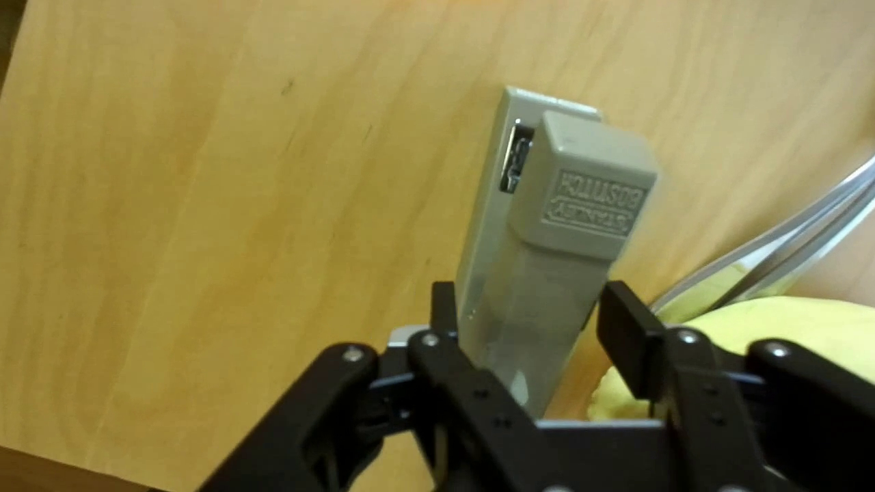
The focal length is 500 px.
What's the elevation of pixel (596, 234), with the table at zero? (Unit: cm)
Approx. 5.3cm
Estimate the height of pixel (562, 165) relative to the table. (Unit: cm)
Approx. 5.5cm
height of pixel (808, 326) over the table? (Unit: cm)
Approx. 3.2cm
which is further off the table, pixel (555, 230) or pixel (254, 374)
Pixel (555, 230)
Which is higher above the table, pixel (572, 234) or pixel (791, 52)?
Pixel (572, 234)
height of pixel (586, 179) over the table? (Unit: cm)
Approx. 5.5cm
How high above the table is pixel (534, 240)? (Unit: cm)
Approx. 5.1cm
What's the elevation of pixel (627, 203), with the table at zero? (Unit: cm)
Approx. 5.4cm
